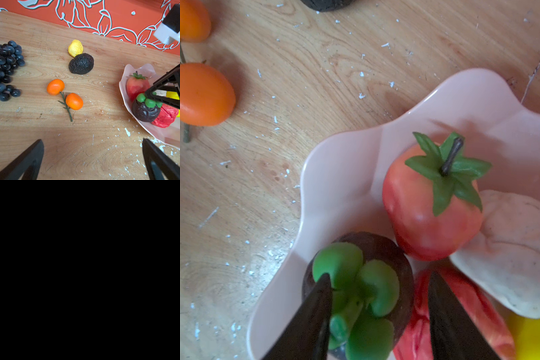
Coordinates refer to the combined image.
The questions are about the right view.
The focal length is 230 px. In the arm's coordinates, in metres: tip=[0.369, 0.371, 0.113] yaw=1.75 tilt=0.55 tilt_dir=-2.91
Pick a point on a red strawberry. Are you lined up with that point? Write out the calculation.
Red strawberry: at (417, 217)
Where the gripper would land: (377, 277)
Gap right in the picture ~ 0.019 m
Gap up in the picture ~ 0.022 m
Picture right, in the arm's axes = (cos(yaw), sin(yaw)) = (cos(1.75), sin(1.75)) = (-0.178, 0.984)
Picture up, in the arm's axes = (-sin(yaw), cos(yaw)) = (-0.984, -0.178)
Move = gap right * picture right + gap up * picture up = 0.019 * (-0.178, 0.984) + 0.022 * (-0.984, -0.178) = (-0.025, 0.015) m
Goal = tip + move = (0.369, 0.371) + (-0.025, 0.015) = (0.344, 0.386) m
Distance to move = sqrt((-0.025)**2 + 0.015**2) = 0.029 m
Lined up (within 0.02 m)? 0.029 >= 0.02, so no
